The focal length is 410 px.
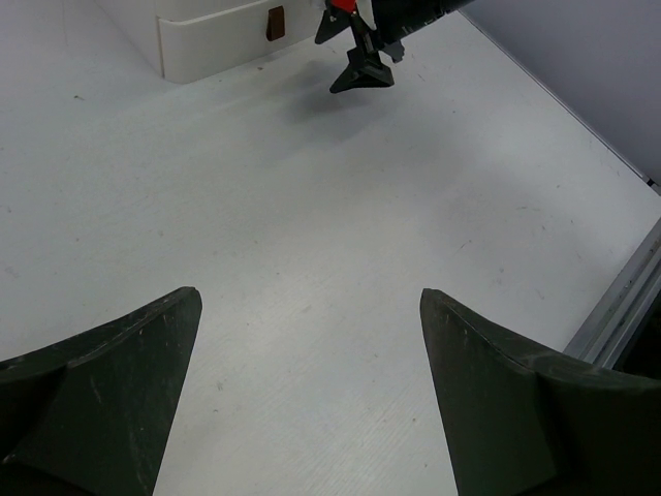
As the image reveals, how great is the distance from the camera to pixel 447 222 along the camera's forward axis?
0.473 meters

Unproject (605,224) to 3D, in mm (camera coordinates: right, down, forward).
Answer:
(381, -37, 540)

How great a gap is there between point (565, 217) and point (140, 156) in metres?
0.518

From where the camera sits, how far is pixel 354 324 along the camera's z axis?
1.282 feet

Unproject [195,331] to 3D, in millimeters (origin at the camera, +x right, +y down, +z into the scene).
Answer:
(-46, 29, 148)

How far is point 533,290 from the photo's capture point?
0.462m

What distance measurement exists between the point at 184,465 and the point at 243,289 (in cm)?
15.0

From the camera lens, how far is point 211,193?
0.411m

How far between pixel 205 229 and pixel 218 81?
0.647 ft

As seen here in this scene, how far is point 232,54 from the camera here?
472 millimetres

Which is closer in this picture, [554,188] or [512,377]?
[512,377]

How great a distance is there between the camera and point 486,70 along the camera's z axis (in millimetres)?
617

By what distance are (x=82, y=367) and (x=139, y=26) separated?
1.506 ft

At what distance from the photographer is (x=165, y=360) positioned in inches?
4.71

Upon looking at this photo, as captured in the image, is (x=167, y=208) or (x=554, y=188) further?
(x=554, y=188)

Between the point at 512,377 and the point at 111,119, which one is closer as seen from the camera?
the point at 512,377

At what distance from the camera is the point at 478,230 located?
0.480 metres

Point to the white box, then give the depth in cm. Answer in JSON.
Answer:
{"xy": [218, 47], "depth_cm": 44.9}
